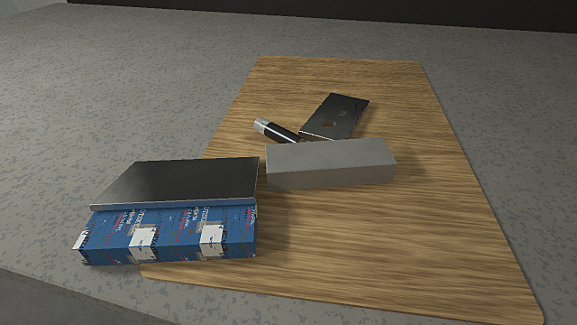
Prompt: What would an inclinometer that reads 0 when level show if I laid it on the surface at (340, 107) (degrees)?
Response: 2

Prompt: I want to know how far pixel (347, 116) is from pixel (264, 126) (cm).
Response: 10

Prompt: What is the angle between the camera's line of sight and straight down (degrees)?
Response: 50

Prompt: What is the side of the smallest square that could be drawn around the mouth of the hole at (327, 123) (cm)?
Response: 2

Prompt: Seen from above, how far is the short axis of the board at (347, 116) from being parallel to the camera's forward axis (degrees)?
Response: 63

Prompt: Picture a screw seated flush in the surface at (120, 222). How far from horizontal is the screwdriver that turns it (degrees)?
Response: 90

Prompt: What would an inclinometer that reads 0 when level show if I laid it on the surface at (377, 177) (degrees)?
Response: 90

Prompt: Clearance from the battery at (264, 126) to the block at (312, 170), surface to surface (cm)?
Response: 1

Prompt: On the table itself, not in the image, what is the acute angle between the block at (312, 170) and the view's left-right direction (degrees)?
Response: 5

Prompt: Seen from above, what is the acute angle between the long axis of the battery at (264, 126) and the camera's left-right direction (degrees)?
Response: 42

